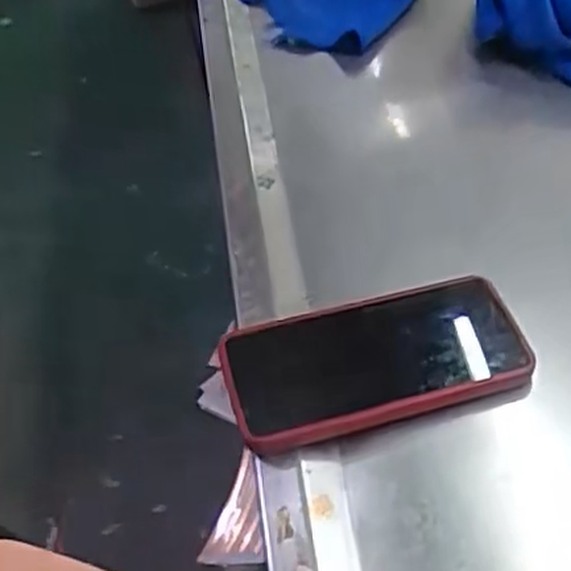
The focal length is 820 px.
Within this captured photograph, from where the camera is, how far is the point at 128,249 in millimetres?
1578

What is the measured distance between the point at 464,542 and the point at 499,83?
462mm

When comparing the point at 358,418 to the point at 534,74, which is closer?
the point at 358,418

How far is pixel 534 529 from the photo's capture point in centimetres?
38.5

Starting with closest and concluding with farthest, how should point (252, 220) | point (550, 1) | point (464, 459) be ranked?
point (464, 459) < point (252, 220) < point (550, 1)

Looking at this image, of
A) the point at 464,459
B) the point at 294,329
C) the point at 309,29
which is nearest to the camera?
the point at 464,459

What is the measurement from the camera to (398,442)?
436 millimetres

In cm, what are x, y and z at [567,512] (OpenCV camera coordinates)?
(14.1, 11.3, 38.9)

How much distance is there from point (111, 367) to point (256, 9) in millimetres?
859

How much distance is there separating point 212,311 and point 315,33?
796 millimetres

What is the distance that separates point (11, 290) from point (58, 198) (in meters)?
0.203

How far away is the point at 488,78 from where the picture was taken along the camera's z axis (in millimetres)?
723

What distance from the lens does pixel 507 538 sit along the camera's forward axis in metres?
0.383

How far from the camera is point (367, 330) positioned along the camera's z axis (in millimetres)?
470

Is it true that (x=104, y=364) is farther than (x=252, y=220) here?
Yes

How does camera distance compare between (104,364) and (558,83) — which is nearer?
(558,83)

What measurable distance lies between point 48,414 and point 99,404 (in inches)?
4.04

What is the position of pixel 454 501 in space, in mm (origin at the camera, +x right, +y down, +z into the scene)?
(86, 110, 402)

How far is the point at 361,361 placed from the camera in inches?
18.29

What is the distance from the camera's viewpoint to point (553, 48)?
683mm

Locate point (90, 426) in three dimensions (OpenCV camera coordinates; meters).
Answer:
(-0.333, 0.245, 1.440)

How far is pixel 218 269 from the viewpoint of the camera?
5.018 ft

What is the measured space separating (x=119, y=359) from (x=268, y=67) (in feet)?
2.825
